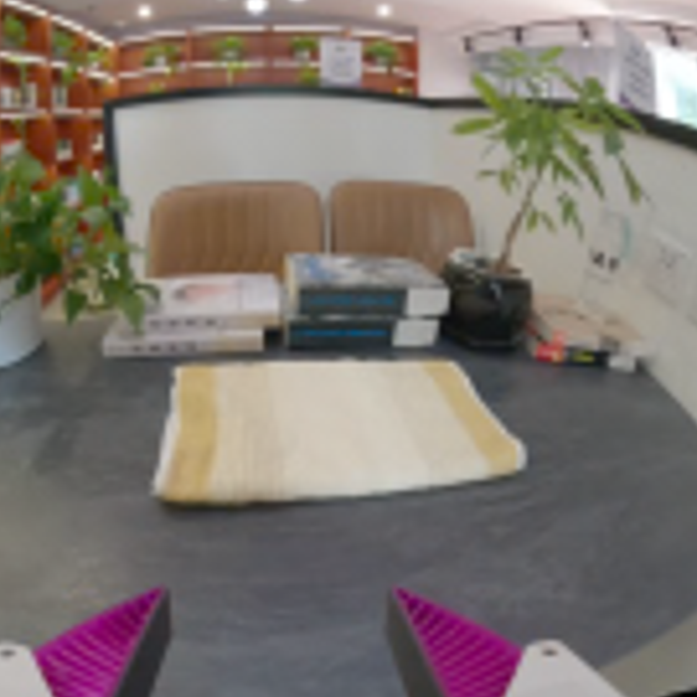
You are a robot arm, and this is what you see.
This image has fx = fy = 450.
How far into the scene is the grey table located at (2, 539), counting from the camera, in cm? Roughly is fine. 27
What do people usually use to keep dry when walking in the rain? An umbrella
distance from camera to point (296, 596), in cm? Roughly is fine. 28
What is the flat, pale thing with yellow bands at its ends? A folded towel
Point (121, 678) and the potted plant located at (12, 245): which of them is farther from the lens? potted plant located at (12, 245)
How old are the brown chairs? The photo can't show how old the chairs are.
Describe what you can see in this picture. A folded cloth lies on a dark grey table in front of a gripper, with books, potted plants and two brown chairs behind it.
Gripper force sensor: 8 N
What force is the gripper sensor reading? 8 N
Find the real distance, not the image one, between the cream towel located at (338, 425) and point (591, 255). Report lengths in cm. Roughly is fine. 52
